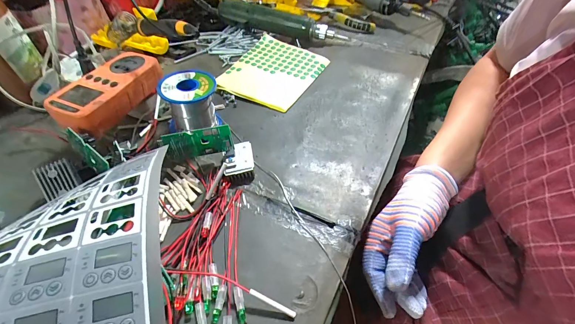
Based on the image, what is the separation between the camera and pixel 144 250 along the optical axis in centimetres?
19.8

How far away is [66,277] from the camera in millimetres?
185

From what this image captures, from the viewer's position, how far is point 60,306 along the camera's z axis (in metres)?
0.176

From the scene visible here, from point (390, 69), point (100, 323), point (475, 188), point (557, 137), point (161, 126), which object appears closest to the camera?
point (100, 323)

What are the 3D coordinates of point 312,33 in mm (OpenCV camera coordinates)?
(45, -235, 521)

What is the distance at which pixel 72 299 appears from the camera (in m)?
0.178

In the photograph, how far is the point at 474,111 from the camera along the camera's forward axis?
1.077 feet

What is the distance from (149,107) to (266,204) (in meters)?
0.214

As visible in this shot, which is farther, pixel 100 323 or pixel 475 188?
pixel 475 188

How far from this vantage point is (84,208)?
221 mm

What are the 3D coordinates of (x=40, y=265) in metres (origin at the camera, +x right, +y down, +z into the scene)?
(-0.164, 0.069, 0.190)

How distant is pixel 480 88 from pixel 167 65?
0.476 metres

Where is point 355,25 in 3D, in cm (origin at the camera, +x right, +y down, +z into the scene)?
(13.4, -27.0, 56.3)

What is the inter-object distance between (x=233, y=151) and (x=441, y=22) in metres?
0.517

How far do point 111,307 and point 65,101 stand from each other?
0.246 meters

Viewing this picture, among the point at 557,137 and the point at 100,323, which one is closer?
the point at 100,323

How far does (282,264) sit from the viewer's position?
10.12 inches

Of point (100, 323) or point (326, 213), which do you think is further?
point (326, 213)

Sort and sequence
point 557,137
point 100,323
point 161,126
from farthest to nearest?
point 161,126 > point 557,137 > point 100,323

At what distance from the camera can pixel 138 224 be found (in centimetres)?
20.6

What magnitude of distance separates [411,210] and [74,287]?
275 mm

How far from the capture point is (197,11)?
0.578m

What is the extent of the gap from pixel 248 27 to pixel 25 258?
490mm
